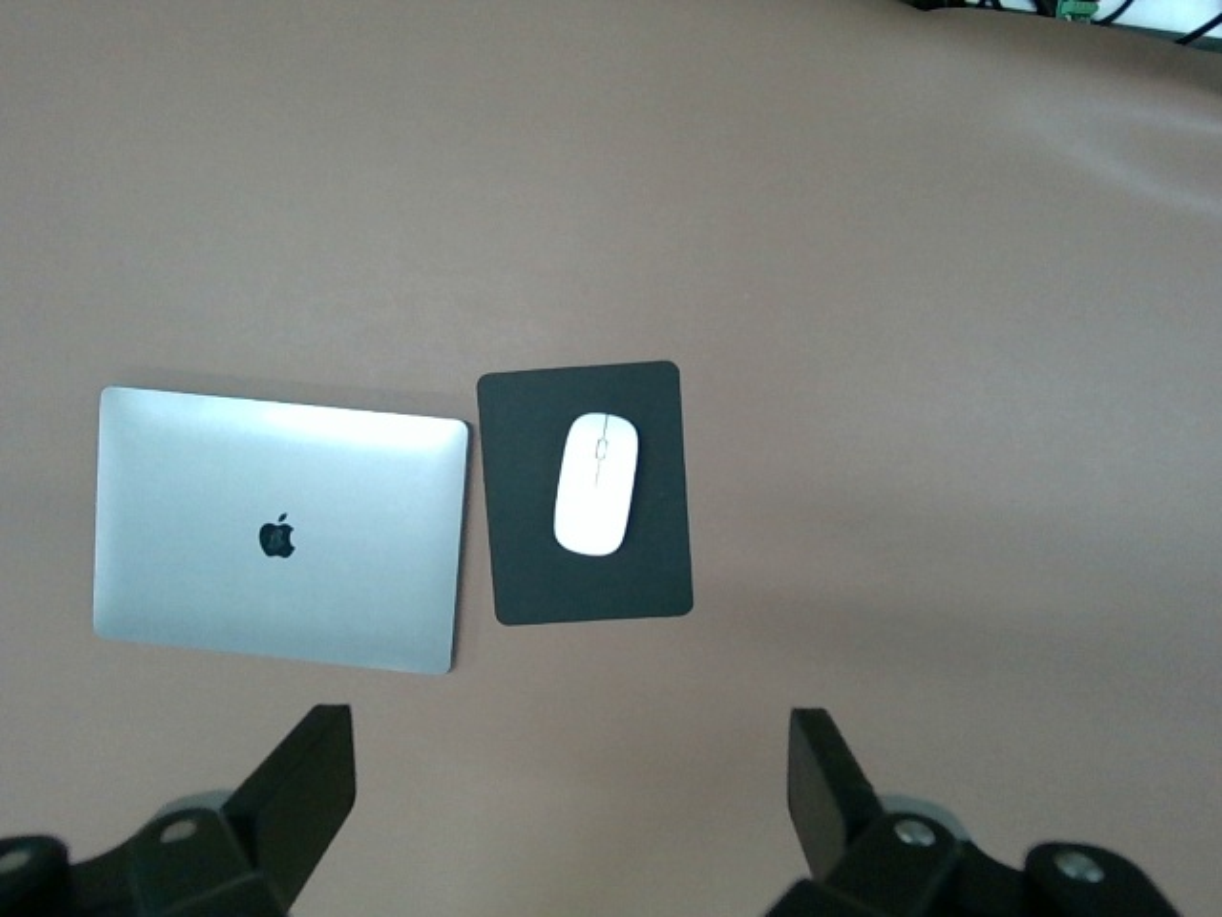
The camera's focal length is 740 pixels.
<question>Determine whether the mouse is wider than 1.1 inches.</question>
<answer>Yes</answer>
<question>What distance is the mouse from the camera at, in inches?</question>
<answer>23.2 inches</answer>
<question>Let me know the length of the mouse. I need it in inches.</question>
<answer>4.5 inches</answer>
